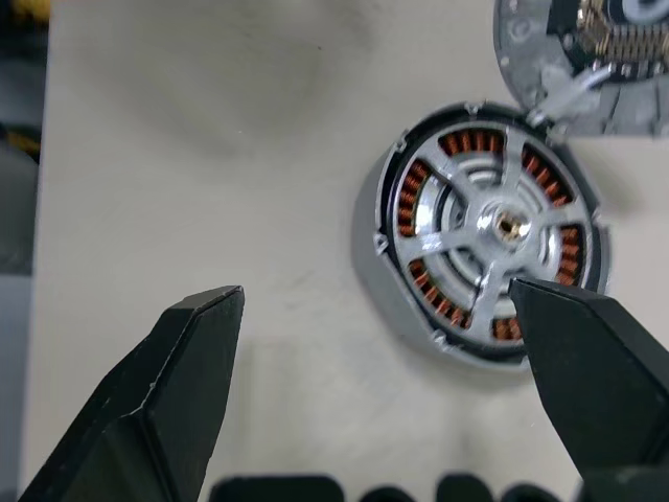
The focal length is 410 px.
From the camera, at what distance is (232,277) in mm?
140

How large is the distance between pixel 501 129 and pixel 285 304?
104 mm

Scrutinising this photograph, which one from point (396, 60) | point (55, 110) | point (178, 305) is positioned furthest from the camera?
point (396, 60)

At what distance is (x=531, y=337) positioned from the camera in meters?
0.093

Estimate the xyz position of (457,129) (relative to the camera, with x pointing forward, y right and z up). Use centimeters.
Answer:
(15.1, 4.7, 4.6)

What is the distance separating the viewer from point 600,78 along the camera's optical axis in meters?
0.138

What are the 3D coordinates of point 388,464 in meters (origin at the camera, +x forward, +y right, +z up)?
(0.144, 0.020, -0.075)

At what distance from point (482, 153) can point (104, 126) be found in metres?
0.135

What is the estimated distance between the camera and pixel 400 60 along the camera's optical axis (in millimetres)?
176

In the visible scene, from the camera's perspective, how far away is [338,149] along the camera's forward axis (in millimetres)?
161

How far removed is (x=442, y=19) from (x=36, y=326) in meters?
0.202

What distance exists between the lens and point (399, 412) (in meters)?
0.149

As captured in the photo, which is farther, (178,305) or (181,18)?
(181,18)

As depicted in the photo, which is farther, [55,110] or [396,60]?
[396,60]

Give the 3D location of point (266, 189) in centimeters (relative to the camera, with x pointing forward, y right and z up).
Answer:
(14.9, -2.4, 2.3)

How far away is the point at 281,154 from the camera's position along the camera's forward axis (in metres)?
0.152

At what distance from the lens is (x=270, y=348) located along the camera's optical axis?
14.0 cm

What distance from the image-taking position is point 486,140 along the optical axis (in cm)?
15.5

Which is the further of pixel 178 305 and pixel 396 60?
pixel 396 60

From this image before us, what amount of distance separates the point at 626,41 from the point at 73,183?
18.5 cm

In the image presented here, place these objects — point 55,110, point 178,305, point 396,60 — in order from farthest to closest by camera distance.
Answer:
point 396,60, point 55,110, point 178,305

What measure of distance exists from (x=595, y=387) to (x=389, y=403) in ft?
0.280

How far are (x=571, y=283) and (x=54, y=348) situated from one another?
180 millimetres
